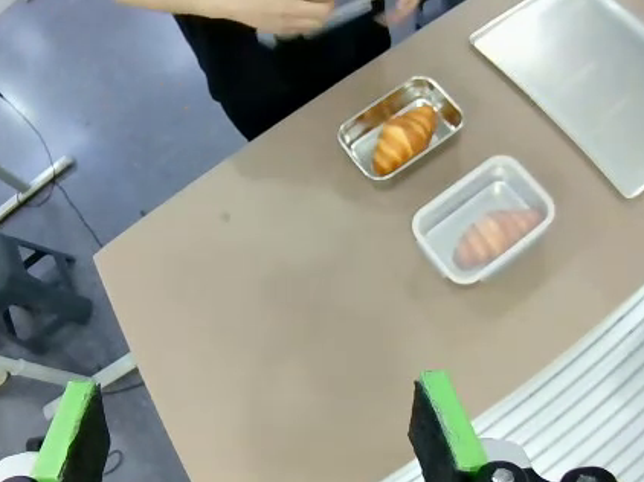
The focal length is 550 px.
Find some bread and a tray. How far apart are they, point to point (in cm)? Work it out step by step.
Bread: at (408, 133), depth ≈ 83.7 cm
Tray: at (624, 98), depth ≈ 77.8 cm
Difference in the image plane ≈ 39.4 cm
Depth difference = 83.7 - 77.8 = 5.9 cm
Total distance = sqrt(difference in the image plane^2 + depth difference^2) = sqrt(39.4^2 + 5.9^2) = 39.8 cm
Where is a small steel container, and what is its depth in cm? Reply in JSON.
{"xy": [499, 183], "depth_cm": 79.7}
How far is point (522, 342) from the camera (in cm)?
71.4
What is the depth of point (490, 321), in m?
0.740
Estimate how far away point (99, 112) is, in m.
2.428
